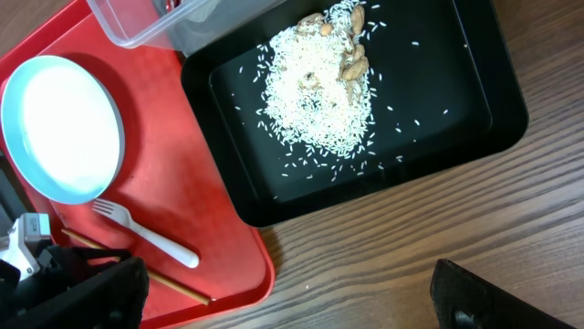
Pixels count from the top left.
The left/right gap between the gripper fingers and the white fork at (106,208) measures 9.6 in to the left.
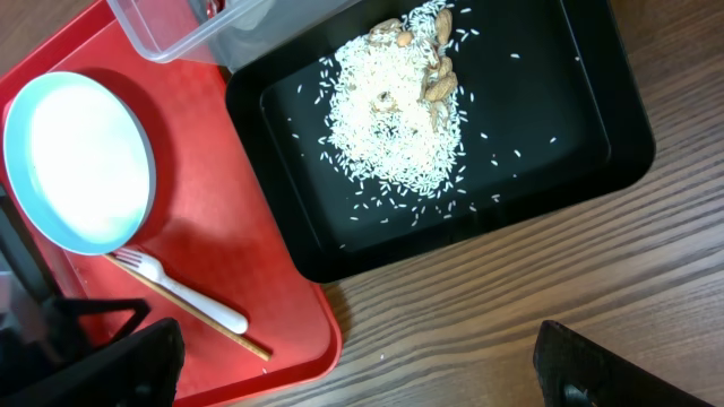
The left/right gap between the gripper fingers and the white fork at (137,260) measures 9.3 in to the left.
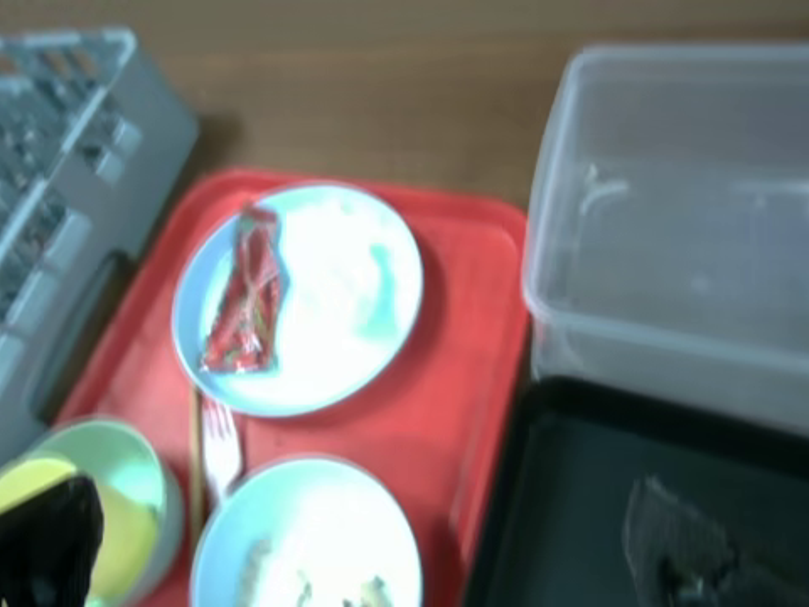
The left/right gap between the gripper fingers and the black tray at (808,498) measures 8.9 in to the right.
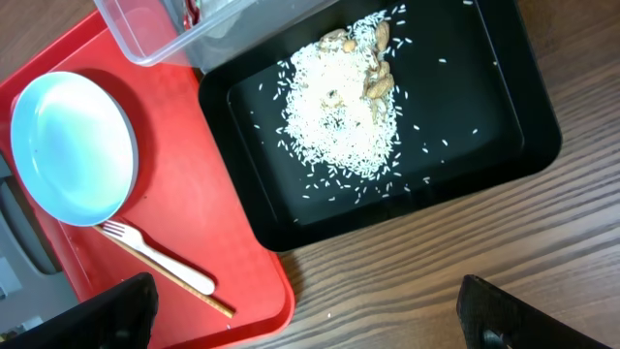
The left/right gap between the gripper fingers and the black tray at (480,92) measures 6.0 in to the right.
